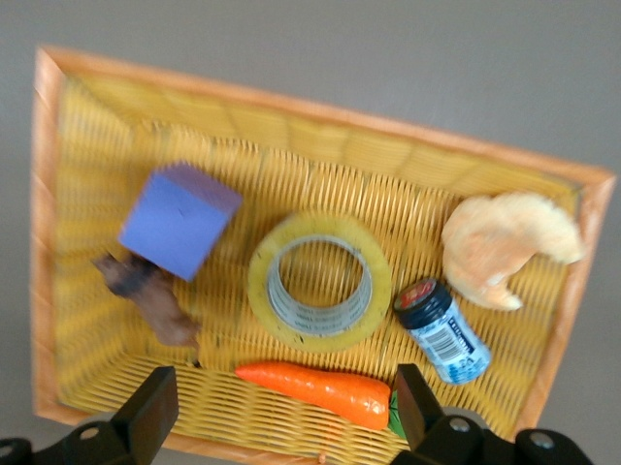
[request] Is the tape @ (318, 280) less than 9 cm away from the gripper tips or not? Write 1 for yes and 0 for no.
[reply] 0
